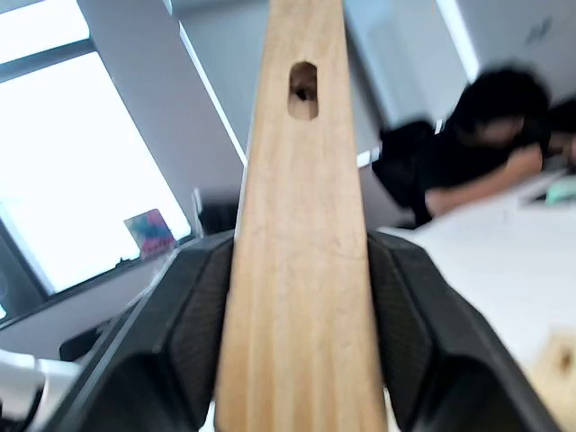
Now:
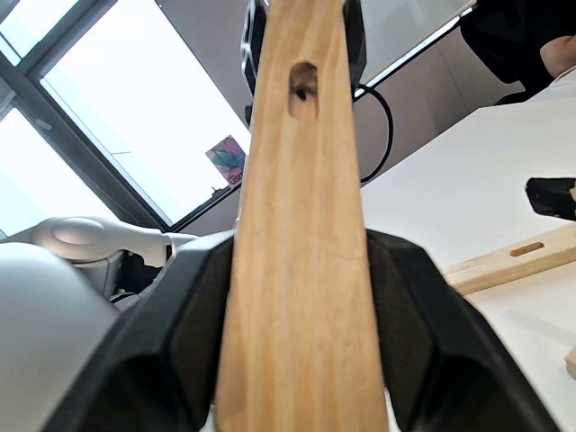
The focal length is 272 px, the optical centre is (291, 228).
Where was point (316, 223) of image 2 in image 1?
moved
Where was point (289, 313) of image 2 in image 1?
moved
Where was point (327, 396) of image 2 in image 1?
moved
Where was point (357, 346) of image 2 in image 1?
moved
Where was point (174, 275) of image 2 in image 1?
on the gripper
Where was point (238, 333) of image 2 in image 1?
moved
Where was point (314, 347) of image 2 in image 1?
moved
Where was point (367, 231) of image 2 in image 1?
on the gripper
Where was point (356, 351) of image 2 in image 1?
moved
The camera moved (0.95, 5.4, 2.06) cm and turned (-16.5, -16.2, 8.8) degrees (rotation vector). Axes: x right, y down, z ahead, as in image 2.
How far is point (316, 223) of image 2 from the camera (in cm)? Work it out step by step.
Match in image 1: it moved, so can't triangulate
Depth by eye ≈ 7.9 cm
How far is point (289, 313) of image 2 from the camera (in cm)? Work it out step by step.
Match in image 1: it moved, so can't triangulate
Depth by eye ≈ 6.8 cm
